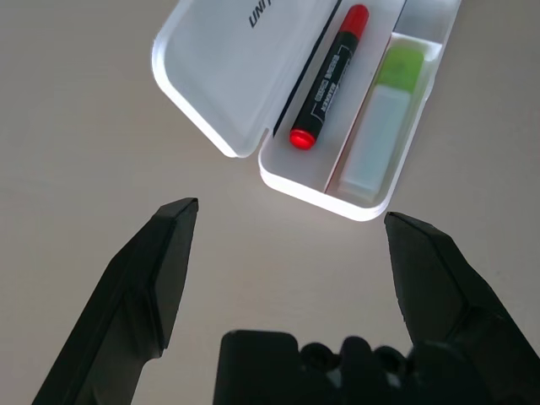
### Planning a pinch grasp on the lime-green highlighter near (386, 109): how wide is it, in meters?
0.026

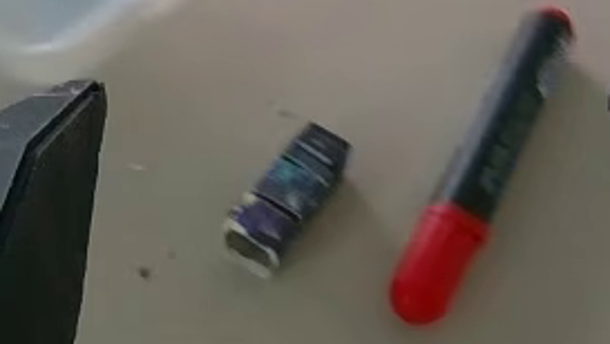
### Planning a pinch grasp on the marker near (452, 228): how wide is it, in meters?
0.016

